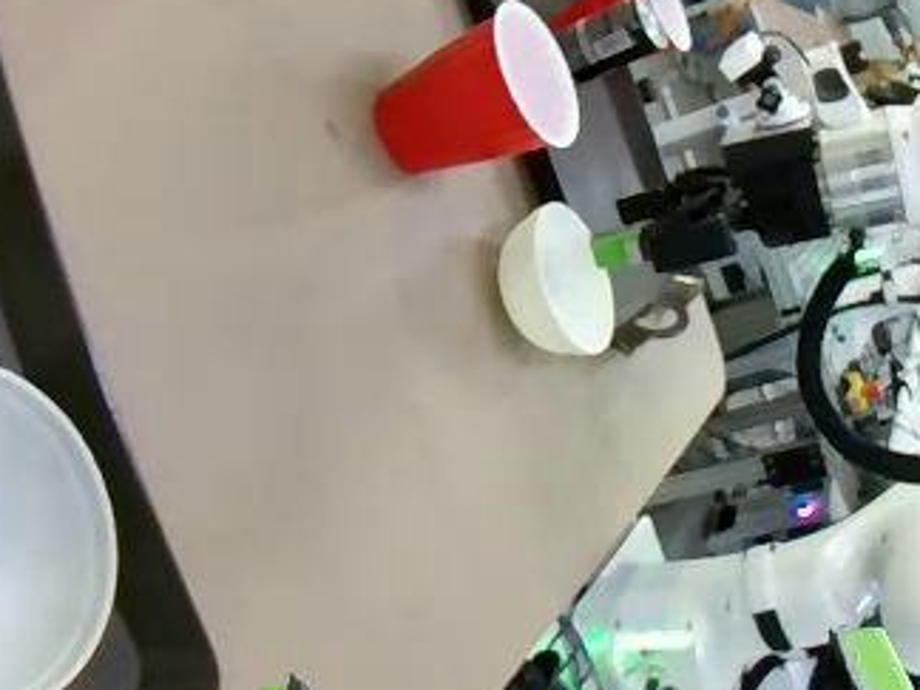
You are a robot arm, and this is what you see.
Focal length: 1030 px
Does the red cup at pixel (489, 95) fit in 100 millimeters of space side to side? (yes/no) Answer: yes
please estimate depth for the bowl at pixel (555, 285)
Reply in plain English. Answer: 758 millimeters.
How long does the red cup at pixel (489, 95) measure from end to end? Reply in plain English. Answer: About 129 millimeters.
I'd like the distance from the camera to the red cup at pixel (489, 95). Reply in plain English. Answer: Maybe 617 millimeters.
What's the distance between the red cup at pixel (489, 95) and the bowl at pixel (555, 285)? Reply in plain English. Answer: Around 187 millimeters.
